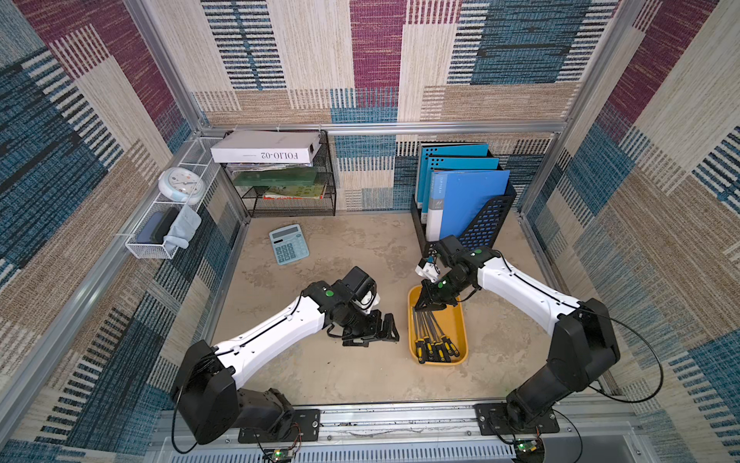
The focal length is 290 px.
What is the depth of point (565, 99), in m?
0.912
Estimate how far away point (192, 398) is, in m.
0.433
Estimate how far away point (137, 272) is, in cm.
70.6
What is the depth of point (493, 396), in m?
0.813
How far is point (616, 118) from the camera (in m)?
0.786
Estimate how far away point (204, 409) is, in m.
0.408
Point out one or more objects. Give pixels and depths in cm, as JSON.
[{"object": "black wire desk shelf", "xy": [281, 173], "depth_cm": 102.1}, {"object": "dark blue case in basket", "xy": [157, 224], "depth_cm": 66.5}, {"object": "white folio box", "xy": [277, 145], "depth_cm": 83.9}, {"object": "white round clock", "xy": [182, 185], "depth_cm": 76.3}, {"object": "green book on shelf", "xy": [296, 176], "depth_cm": 105.6}]
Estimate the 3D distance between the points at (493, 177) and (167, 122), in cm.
96.8
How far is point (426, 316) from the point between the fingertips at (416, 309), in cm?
13.2
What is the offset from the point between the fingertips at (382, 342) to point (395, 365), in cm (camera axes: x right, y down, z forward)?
4.1, 9.5, 8.3
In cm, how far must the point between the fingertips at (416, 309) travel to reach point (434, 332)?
13.9
